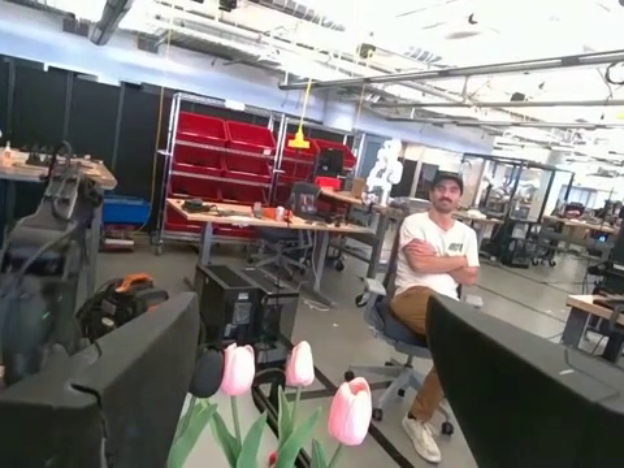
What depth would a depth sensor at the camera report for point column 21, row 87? 3.66 meters.
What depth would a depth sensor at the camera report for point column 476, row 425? 0.09 meters.
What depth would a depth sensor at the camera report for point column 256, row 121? 4.80 meters.
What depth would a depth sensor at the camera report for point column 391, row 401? 2.53 meters.
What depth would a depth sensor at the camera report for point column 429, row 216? 2.38 meters.
